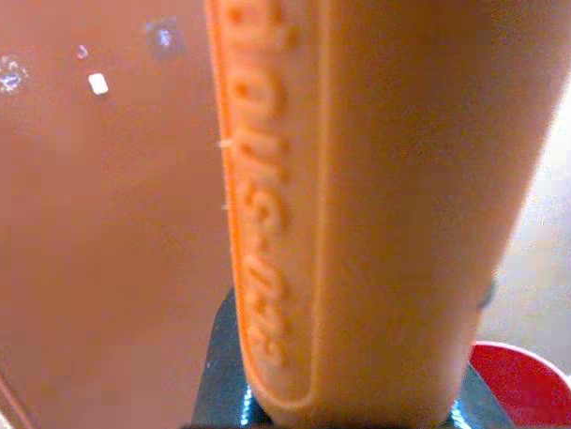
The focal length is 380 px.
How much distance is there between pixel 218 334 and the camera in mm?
74

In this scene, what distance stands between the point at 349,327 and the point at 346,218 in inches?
0.68

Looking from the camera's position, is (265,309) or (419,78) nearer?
(419,78)

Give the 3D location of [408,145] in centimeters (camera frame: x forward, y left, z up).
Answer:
(4.2, -1.4, 0.8)

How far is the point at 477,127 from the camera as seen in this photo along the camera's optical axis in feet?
0.14

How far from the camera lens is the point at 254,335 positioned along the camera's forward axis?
6.4 centimetres

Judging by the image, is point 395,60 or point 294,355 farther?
point 294,355

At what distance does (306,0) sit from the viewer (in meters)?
0.04

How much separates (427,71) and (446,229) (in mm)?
19

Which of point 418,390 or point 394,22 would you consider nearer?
point 394,22

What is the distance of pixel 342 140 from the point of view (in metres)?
0.04

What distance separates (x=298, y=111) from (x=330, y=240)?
0.66 inches

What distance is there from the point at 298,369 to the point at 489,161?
0.135 feet

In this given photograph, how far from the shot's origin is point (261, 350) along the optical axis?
0.210 feet

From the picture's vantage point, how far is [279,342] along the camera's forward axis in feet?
0.20

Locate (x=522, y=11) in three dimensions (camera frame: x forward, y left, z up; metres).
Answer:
(0.037, -0.023, 0.020)

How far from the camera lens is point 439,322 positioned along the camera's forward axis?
5.4 centimetres

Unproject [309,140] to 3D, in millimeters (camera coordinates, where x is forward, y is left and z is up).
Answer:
(45, -3, 9)

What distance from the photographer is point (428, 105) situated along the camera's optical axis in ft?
0.13
